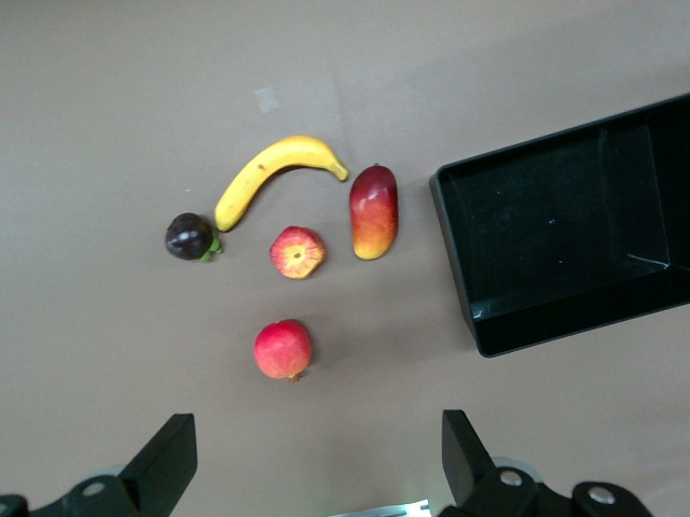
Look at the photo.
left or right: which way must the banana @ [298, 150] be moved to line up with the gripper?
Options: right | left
right
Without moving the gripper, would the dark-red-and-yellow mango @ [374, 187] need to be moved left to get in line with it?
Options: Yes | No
Yes
